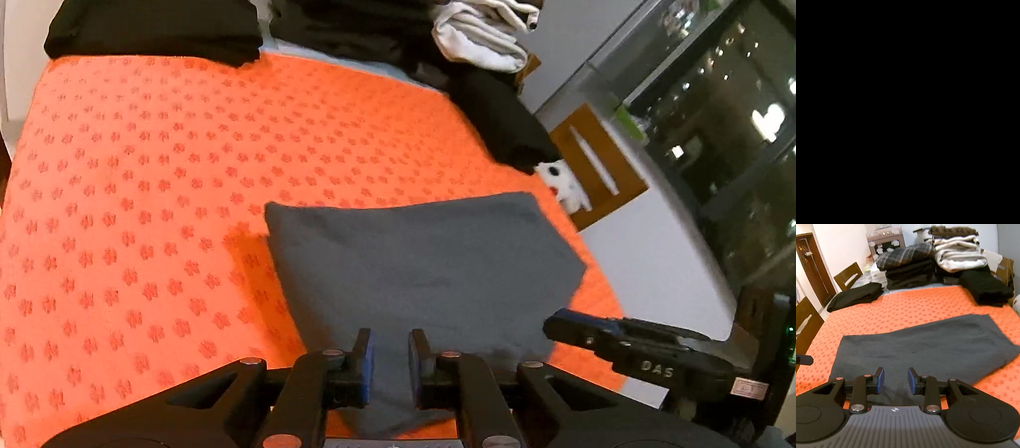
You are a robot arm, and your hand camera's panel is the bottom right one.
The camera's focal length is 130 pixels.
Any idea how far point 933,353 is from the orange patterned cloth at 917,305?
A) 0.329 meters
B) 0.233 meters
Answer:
B) 0.233 meters
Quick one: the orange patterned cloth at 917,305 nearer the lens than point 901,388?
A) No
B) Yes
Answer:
A) No
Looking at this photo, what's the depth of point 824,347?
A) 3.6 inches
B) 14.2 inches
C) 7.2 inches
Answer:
B) 14.2 inches
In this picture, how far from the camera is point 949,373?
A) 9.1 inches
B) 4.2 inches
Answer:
A) 9.1 inches
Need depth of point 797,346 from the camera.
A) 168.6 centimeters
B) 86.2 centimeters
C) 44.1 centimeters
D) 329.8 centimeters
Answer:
C) 44.1 centimeters
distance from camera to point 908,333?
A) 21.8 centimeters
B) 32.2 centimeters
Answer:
B) 32.2 centimeters
